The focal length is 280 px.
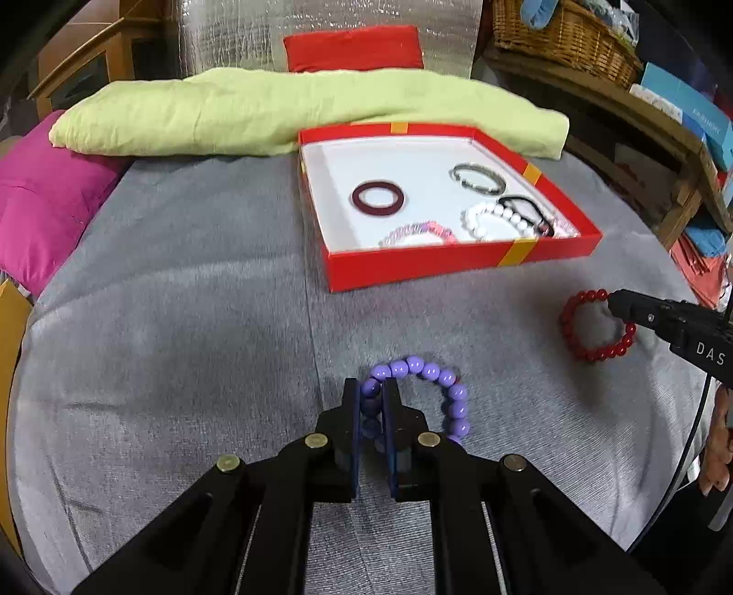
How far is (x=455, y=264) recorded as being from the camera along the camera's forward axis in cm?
17.9

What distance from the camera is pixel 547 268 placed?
0.20 meters

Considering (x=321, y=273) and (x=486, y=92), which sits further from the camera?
(x=486, y=92)

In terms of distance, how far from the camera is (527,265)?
19.8 centimetres

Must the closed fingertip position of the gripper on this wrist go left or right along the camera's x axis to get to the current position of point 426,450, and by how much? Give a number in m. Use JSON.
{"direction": "right", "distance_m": 0.018}

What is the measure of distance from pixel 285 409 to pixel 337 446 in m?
0.06

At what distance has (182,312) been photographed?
16.2 centimetres

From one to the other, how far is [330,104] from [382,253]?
0.925ft

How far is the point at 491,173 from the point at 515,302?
0.636 feet

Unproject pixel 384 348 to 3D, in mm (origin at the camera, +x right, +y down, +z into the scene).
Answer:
(10, 19, 152)

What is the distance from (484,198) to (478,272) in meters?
0.11

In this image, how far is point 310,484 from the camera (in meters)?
0.07

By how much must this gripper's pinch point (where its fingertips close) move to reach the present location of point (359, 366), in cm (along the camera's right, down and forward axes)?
(-0.3, -0.7, 1.6)

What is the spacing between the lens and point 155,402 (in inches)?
4.83

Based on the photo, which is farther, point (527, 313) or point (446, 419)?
point (527, 313)

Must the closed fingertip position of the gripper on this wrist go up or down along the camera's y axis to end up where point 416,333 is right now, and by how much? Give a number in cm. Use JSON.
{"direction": "up", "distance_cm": 2.4}

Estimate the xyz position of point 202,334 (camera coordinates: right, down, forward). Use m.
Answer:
(-0.102, 0.013, 0.153)

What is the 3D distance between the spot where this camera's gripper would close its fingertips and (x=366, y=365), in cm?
1.8

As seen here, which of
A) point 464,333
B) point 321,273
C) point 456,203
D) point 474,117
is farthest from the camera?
point 474,117

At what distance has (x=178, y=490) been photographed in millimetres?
97

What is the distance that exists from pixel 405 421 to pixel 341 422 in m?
0.02

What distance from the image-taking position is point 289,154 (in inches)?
12.57

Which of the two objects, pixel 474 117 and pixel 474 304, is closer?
pixel 474 304

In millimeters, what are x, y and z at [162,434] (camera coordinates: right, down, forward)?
(-111, 65, 113)

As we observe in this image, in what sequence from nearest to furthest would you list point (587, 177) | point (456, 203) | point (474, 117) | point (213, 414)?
point (213, 414) < point (456, 203) < point (474, 117) < point (587, 177)

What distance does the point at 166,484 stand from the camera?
0.10 m

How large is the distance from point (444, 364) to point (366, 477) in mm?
72
